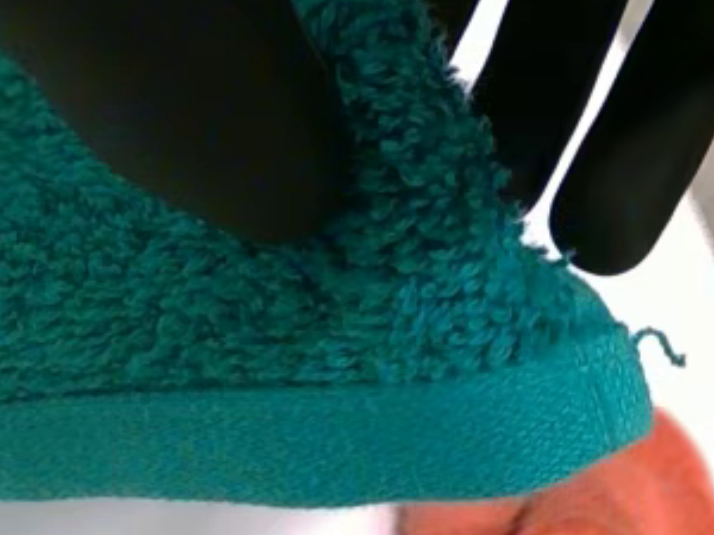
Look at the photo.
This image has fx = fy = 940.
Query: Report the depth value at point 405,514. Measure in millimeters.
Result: 366 mm
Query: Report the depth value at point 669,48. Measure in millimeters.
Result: 126 mm
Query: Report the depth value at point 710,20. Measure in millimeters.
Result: 125 mm
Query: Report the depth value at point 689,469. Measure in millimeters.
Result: 450 mm
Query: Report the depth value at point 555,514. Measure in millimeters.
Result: 337 mm
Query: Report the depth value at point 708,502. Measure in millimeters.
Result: 448 mm
